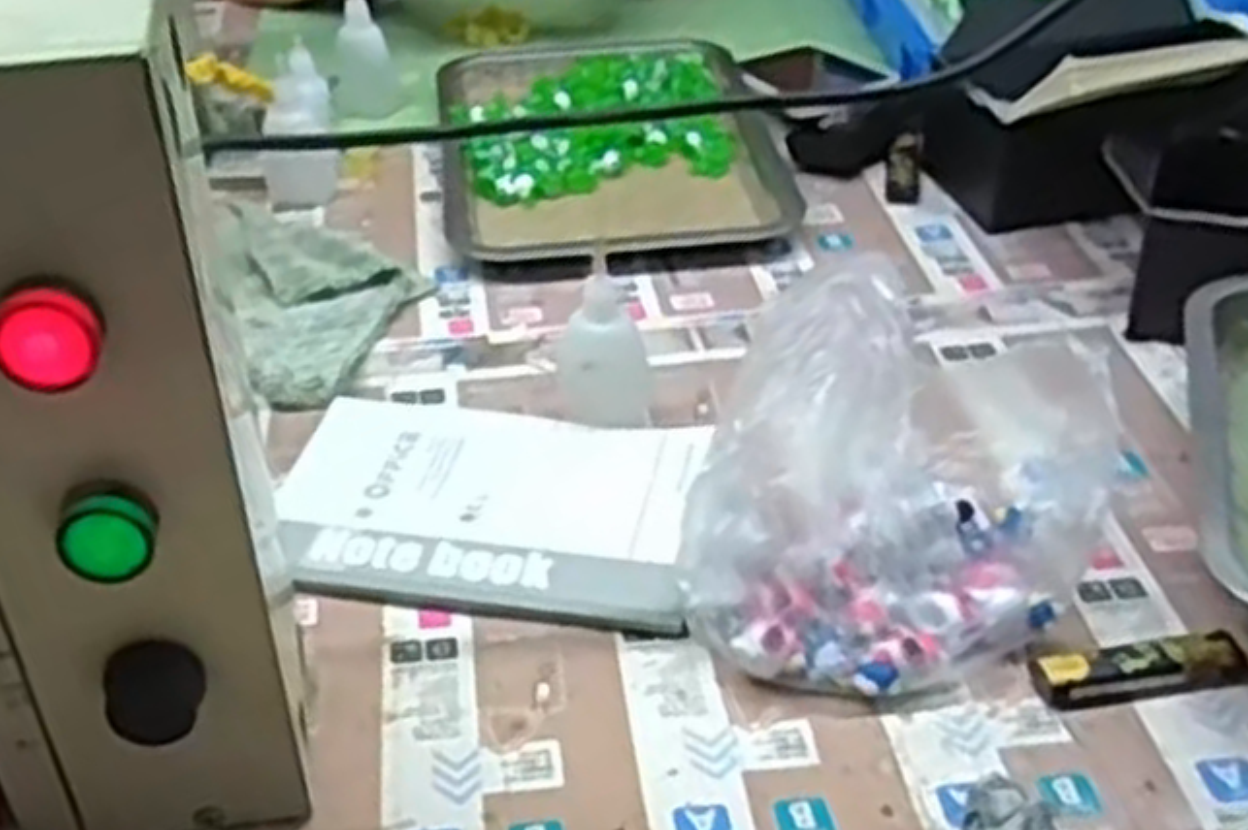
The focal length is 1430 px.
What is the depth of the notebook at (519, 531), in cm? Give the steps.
Edges: (276, 492), (681, 531)
Real span: about 18.5 cm
Span in the image = sqrt((681 - 276)^2 + (531 - 492)^2) = 407 px
Depth = focal length * real span / span in the image = 1430 * 18.5 / 407 = 65.0 cm
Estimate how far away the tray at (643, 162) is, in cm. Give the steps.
Edges: (441, 199), (793, 171)
Real span: about 23.5 cm
Span in the image = sqrt((793 - 441)^2 + (199 - 171)^2) = 353 px
Depth = focal length * real span / span in the image = 1430 * 23.5 / 353 = 95.2 cm
